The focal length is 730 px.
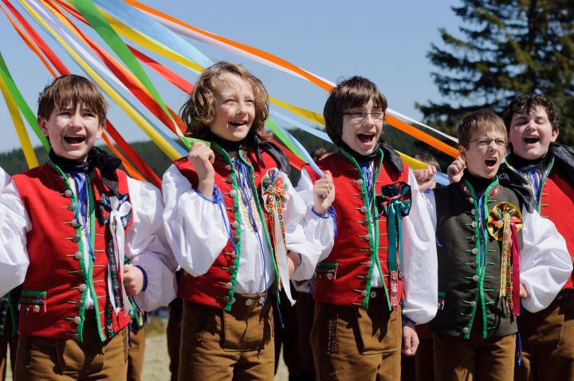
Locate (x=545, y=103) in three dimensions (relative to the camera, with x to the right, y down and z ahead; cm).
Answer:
(156, -53, 443)

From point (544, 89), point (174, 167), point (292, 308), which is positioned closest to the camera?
point (174, 167)

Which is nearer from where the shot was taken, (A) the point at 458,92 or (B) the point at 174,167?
(B) the point at 174,167

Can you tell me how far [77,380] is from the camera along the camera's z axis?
2.83 meters

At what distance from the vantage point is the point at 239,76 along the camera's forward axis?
3.29 m

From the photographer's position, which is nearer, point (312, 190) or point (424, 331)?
point (312, 190)

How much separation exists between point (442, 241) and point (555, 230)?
0.75 metres

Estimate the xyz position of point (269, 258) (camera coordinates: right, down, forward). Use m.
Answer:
(-0.08, 0.29, 3.15)

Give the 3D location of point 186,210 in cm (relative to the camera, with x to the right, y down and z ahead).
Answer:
(-40, 8, 296)

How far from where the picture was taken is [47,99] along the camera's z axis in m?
2.96

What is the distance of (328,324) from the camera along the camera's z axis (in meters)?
3.41

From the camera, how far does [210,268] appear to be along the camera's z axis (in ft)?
9.93

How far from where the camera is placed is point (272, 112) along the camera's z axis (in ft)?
12.6

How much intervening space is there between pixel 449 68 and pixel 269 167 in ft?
65.2

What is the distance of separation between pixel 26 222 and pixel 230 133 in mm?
926

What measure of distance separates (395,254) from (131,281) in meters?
1.24

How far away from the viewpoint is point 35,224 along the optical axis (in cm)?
283

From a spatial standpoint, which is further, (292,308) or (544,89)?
(544,89)

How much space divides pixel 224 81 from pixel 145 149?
6.07 m

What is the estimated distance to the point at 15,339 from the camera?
4543 mm

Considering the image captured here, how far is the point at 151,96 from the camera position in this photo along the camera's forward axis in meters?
3.38

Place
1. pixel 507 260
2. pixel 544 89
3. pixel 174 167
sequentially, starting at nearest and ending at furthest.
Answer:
pixel 174 167, pixel 507 260, pixel 544 89

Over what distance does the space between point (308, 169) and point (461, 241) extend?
89 centimetres
